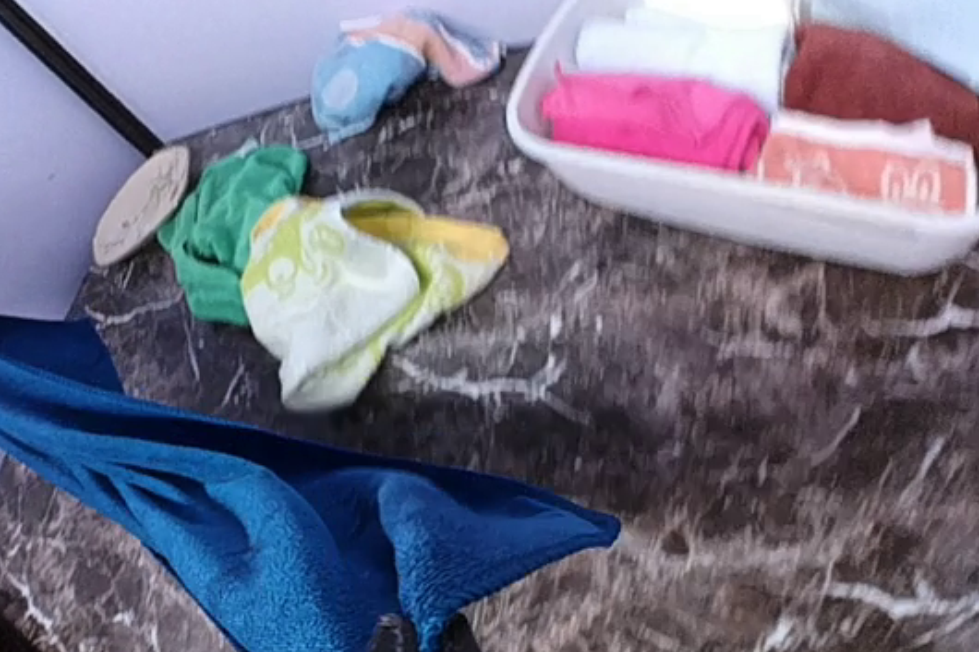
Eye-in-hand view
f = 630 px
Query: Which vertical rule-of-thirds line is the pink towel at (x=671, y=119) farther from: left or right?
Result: Left
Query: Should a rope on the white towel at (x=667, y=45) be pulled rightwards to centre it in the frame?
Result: No
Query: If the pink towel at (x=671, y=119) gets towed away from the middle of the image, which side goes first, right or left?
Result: Right
